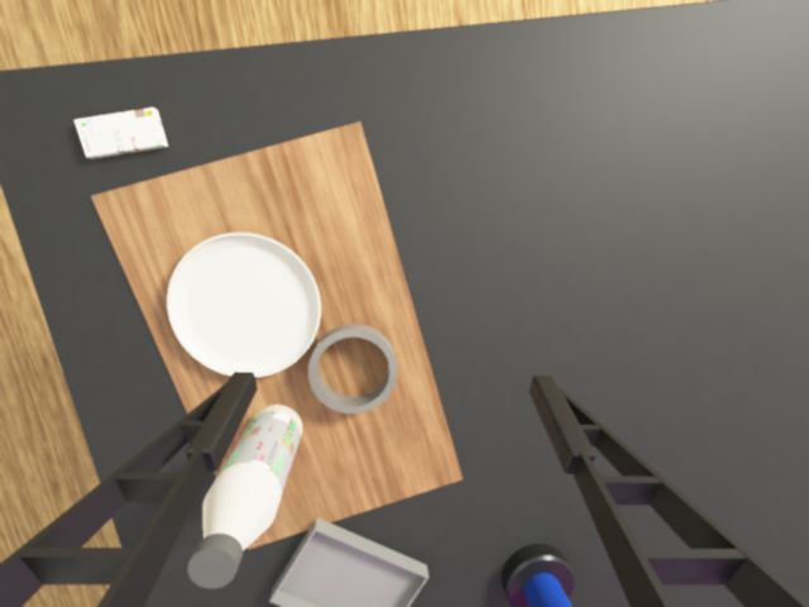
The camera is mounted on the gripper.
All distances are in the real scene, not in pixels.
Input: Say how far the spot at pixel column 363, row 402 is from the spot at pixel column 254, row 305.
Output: 6.0 inches.
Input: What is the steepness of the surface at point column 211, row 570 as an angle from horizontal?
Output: 0°.
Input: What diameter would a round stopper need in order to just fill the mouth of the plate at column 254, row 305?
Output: 5.7 inches.
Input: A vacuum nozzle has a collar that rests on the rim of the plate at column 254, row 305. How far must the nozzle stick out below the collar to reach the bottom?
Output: 0.4 inches.
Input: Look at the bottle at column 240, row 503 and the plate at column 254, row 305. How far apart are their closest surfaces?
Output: 1.5 inches.
